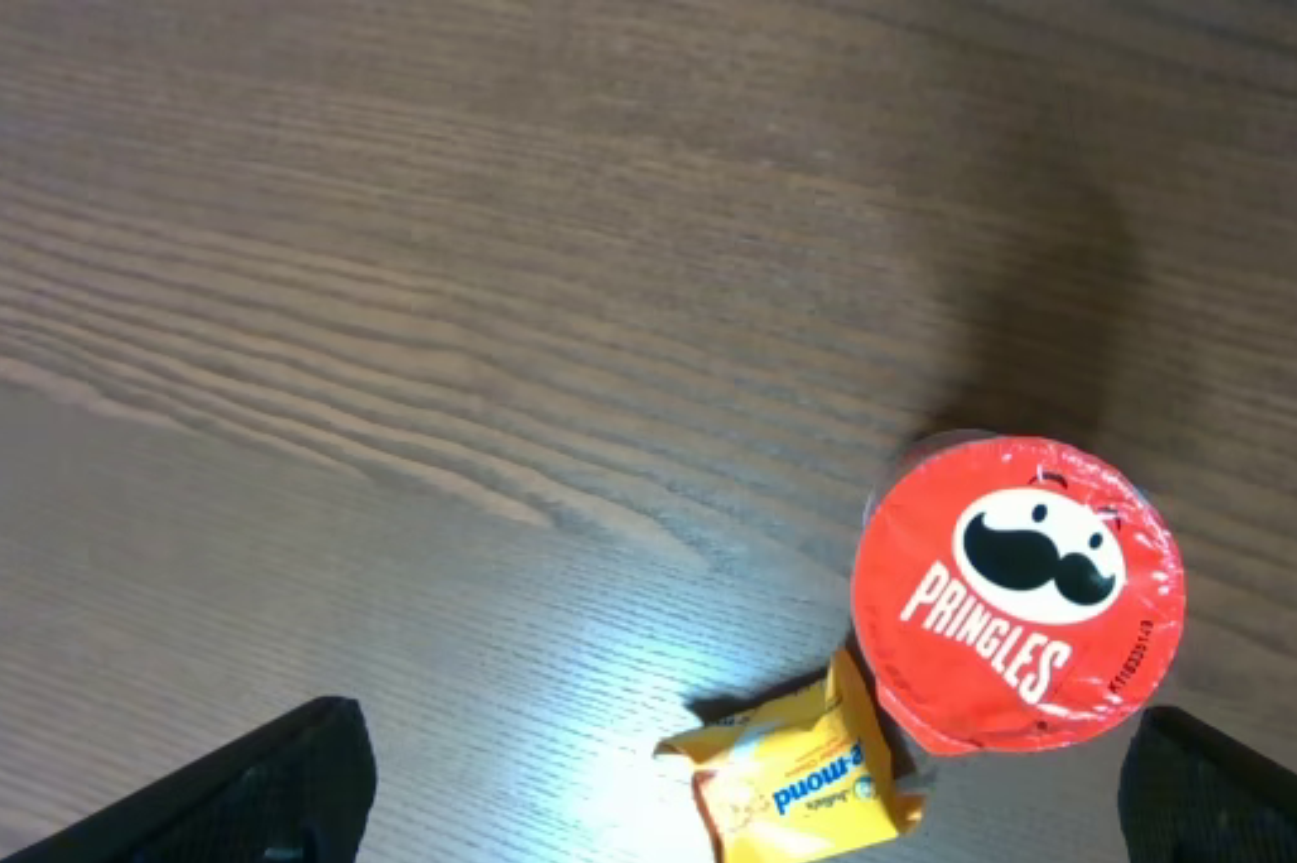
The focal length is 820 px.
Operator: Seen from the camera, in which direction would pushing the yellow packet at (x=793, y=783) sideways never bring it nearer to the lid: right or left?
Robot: Left.
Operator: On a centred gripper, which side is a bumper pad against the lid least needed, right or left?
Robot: Left.
